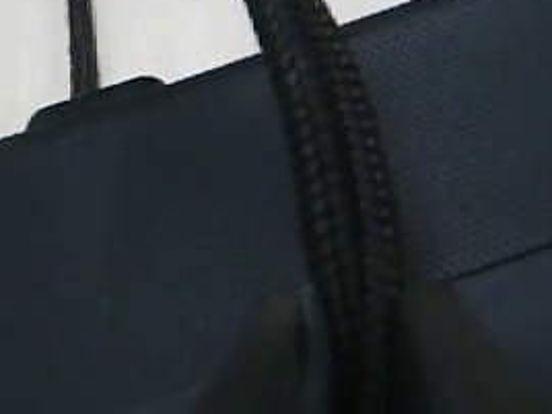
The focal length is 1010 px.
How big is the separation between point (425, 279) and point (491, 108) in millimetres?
36

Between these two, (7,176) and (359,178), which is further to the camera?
(7,176)

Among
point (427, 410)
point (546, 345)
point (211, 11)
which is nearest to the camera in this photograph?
point (427, 410)

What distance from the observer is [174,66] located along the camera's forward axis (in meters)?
0.289

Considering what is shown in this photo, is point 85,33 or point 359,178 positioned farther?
point 85,33

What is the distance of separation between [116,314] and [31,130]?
4.5 centimetres

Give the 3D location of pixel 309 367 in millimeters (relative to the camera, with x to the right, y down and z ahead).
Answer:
(3, 15, 95)

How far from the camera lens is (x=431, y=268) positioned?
181 mm

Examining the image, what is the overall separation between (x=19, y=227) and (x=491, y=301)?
0.090m

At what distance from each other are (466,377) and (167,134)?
0.385 feet

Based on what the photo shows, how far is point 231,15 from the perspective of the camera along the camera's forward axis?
0.291 meters

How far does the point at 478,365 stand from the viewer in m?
0.095

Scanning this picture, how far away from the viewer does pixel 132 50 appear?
11.58 inches

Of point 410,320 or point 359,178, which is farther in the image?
point 359,178

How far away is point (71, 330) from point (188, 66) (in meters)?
0.117

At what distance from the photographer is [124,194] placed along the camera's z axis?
7.74 inches

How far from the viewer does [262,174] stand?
19.3 centimetres

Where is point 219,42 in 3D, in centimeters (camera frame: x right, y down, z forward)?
(-1.6, -4.7, 28.9)

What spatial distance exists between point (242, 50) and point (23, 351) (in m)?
0.124

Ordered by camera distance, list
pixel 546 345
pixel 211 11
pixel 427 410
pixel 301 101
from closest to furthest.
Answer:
1. pixel 427 410
2. pixel 301 101
3. pixel 546 345
4. pixel 211 11

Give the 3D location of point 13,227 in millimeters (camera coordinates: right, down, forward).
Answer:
(-50, 4, 199)

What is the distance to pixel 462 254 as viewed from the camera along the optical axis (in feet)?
0.594

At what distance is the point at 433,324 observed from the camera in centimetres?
10.3
